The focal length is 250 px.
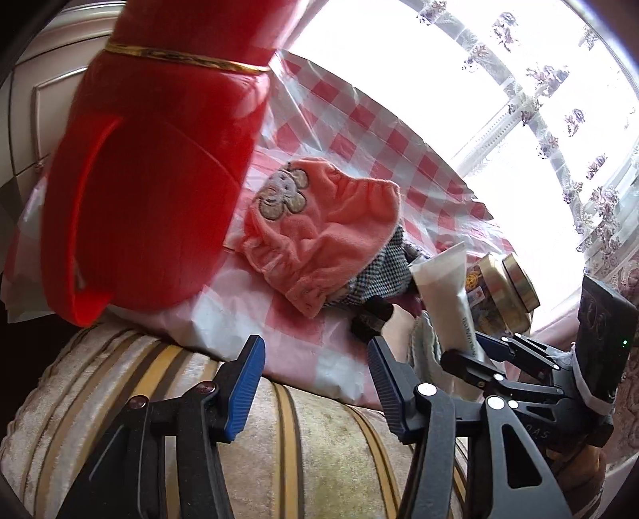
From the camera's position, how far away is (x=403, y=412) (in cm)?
6.7

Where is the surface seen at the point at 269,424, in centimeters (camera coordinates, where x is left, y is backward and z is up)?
(2.6, -12.1, -8.6)

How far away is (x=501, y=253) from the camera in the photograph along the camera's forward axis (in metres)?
0.53

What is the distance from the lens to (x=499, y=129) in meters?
0.49

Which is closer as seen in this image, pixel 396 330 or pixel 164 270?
pixel 164 270

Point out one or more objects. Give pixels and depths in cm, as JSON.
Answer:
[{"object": "pink fleece hat", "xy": [320, 235], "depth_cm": 21.9}, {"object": "striped sofa", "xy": [280, 459], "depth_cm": 10.2}, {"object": "red-checked cloth", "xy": [360, 119], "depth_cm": 50.6}]

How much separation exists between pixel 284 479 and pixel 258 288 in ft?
0.53

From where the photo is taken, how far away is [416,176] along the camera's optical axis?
1.867 feet

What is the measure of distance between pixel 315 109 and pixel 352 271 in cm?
45.7

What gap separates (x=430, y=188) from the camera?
1.900 ft

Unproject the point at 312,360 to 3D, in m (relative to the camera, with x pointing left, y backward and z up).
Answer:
(0.002, -0.209, -0.076)

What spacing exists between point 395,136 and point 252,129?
56.3 cm

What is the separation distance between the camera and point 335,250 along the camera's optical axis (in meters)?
0.22

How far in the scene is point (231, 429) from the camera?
6.2 centimetres

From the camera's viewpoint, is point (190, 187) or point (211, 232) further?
point (211, 232)

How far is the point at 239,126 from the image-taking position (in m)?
0.09

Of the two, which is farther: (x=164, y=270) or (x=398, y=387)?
(x=164, y=270)

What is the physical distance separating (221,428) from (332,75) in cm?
67.9
